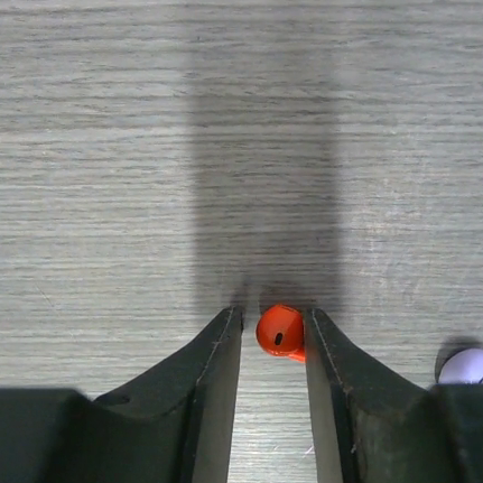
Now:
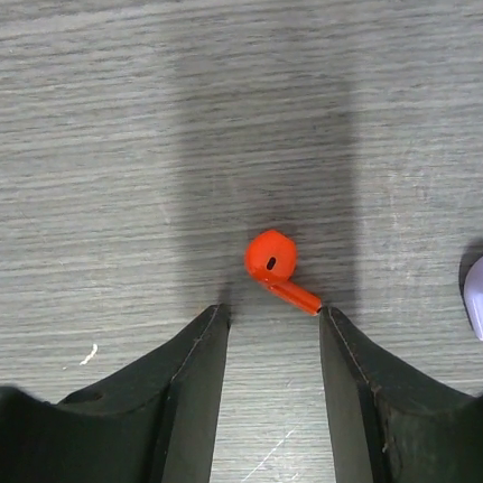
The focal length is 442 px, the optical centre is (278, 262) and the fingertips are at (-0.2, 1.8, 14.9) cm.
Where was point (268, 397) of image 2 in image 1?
[255, 458]
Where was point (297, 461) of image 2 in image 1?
out of view
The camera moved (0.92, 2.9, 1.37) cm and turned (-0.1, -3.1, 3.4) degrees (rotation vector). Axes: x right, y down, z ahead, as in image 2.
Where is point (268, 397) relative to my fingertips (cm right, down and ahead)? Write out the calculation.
In image 1: (255, 458)
Lens distortion: small
Corrected for the turn = (255, 458) rotated by (0.1, 3.1, -3.4) degrees = (291, 457)
Shift in y = 457 − 397 = 60 px
Pixels from centre = 457 − 262 = 195 px
Depth = (focal length × move down − pixels from centre × move ahead) ÷ shift = (442 × 2.9 − 195 × 1.37) ÷ 60 = (1281.8 − 267.15) ÷ 60 = 1014.65 ÷ 60 = 16.9 cm
Right of the camera = (x − centre x) × depth ÷ focal length = (268 − 278) × 16.9 ÷ 442 = -0.4 cm
Down from the camera = (y − centre y) × depth ÷ focal length = (397 − 262) × 16.9 ÷ 442 = 5.2 cm
Offset = (right, down, depth) − fingertips = (-0.4, 5.2, 16.9) − (-0.2, 1.8, 14.9) = (-0.2, 3.4, 2.0) cm
Between the fingers? no
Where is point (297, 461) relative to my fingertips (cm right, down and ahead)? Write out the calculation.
In image 1: out of view, so can't triangulate
Depth ≈ 18.1 cm
Right of the camera = (x − centre x) × depth ÷ focal length = (297 − 278) × 18.1 ÷ 442 = 0.8 cm
Down from the camera = (y − centre y) × depth ÷ focal length = (461 − 262) × 18.1 ÷ 442 = 8.1 cm
Offset = (right, down, depth) − fingertips = (0.8, 8.1, 18.1) − (-0.2, 1.8, 14.9) = (1.0, 6.3, 3.2) cm
Between the fingers? no
